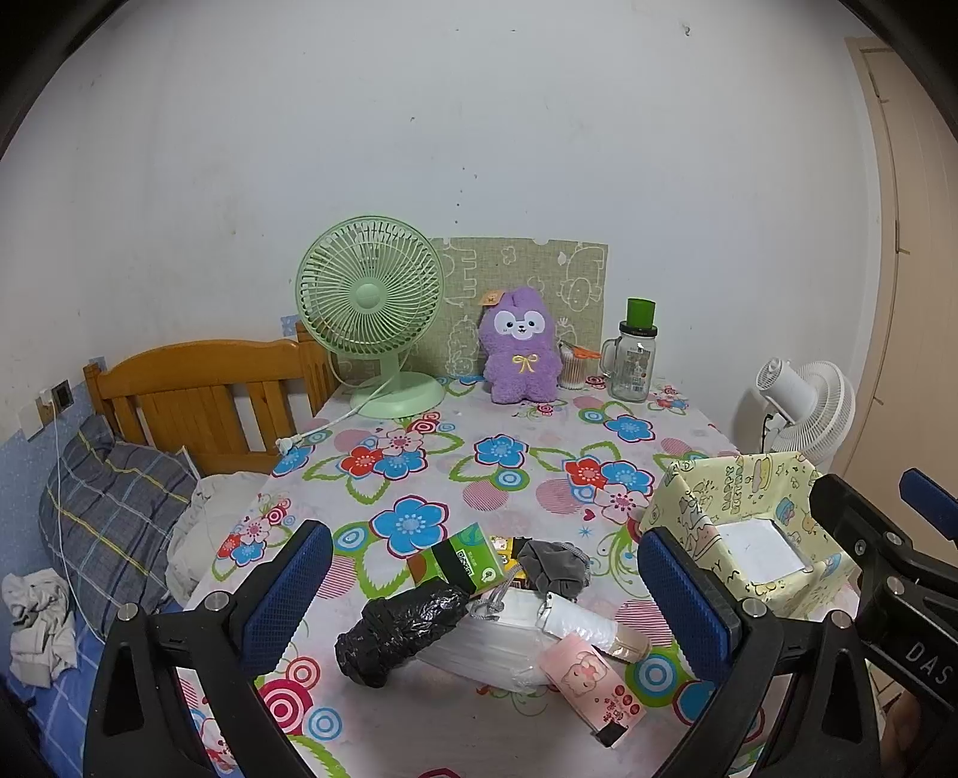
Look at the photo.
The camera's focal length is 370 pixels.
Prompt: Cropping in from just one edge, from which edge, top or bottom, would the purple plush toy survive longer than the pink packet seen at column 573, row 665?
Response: Bottom.

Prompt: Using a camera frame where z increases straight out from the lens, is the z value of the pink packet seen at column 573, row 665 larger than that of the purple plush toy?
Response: No.

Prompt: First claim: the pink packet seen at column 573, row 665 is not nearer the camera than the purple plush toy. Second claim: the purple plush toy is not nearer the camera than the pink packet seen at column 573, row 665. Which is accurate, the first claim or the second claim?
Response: The second claim.

